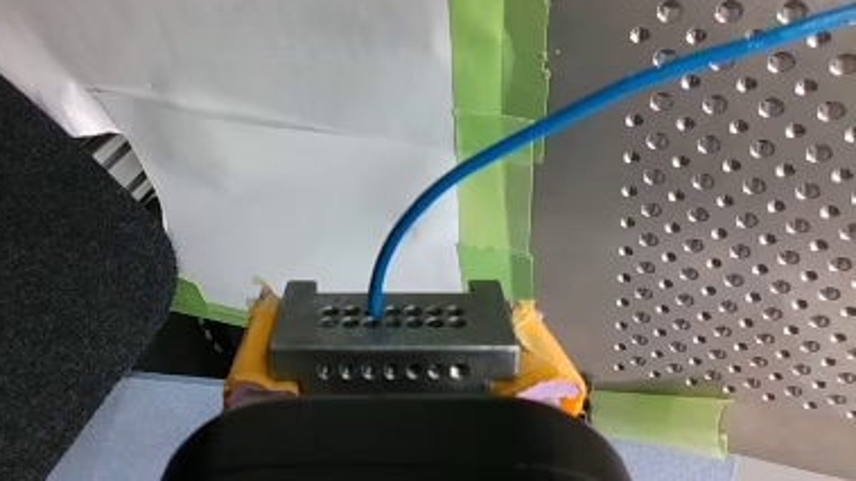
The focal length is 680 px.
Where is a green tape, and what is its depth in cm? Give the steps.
Position in the image: (660, 418)
Endpoints: (593, 420), (722, 428)
Size in the image = √((722 − 593)² + (428 − 420)²) = 129 px
Actual size ≈ 7.6 cm
Distance from the camera = focal length × actual size ÷ size in the image = 680 × 7.6 ÷ 129 = 40.1 cm
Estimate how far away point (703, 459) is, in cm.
45.0
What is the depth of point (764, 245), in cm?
31.1
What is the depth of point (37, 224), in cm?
46.6
